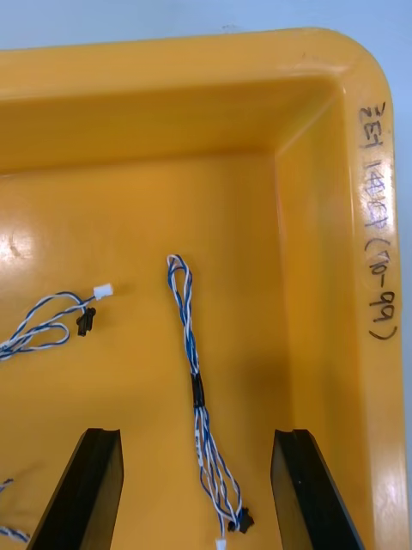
Question: How far is it from the surface at (261, 167) over to the surface at (396, 262)? Use cm.
Answer: around 8.5 cm

Question: Need to know if the surface at (199, 27) is further from the camera than the surface at (337, 393).
Answer: yes

Question: Which one's further back, the surface at (311, 204) or the surface at (261, 167)?
Answer: the surface at (261, 167)

Question: In this picture, how far from the camera is the surface at (69, 430)? Use cm.
Answer: around 17.3 cm

Question: Depth to the surface at (396, 262), please. Use cm.
Answer: around 11.2 cm

